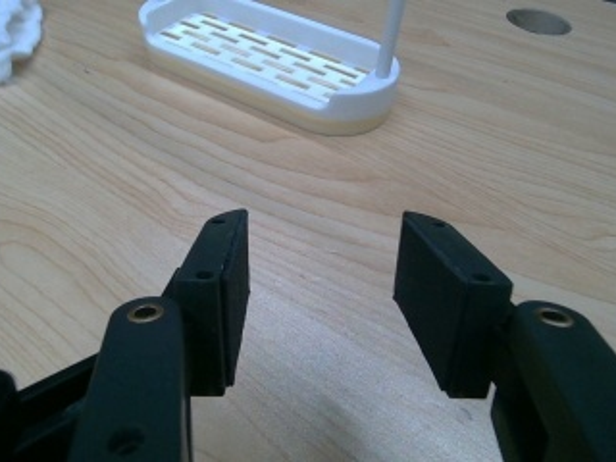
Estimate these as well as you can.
Prompt: Is it the spot at <451, 41> or the spot at <457, 312> that's farther from the camera?
Response: The spot at <451, 41> is farther.

Prompt: Estimate depth: the spot at <591, 289>. Roughly is fine.
Response: 17 centimetres or so.

Prompt: Give me the depth of the spot at <45, 99>. Roughly is fine.
Response: Estimated at 23 centimetres.

Prompt: Distance of the spot at <147, 255> from the lens? Roughly is fine.
Response: The camera is 16 centimetres from the spot at <147, 255>.

Prompt: Depth of the spot at <212, 168> from the viewer? Roughly is fine.
Response: The spot at <212, 168> sits about 20 centimetres away.

Prompt: How far is the spot at <591, 289> away from the spot at <572, 249>? Roughly is fine.
Response: About 2 centimetres.

Prompt: need distance the spot at <212, 168> to the spot at <147, 255>
Roughly is fine.
Response: Looks like 6 centimetres.

